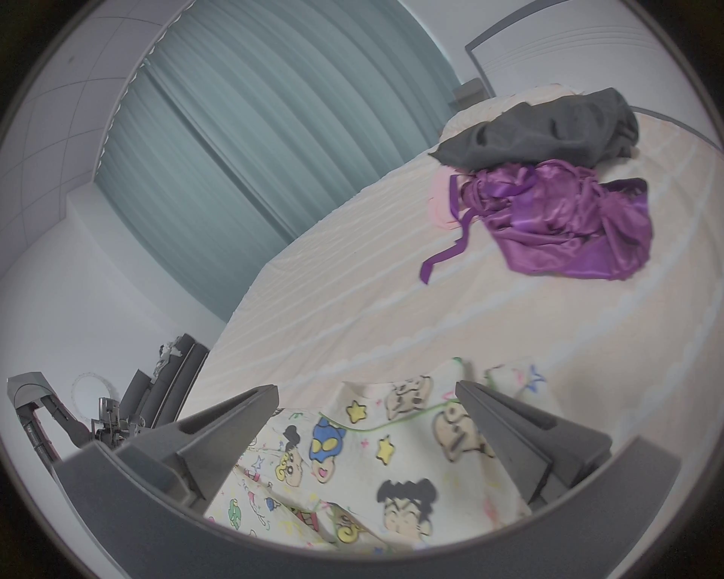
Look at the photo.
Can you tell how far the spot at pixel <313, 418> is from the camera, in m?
Depth: 0.199 m.
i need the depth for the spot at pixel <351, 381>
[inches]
Looks like 8.4 in.
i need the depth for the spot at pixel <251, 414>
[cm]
The depth is 6.6 cm.
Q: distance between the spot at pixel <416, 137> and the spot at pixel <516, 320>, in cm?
I get 146.2 cm.
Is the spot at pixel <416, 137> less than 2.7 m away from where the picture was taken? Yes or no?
yes
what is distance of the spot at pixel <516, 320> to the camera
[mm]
Roughly 149 mm.
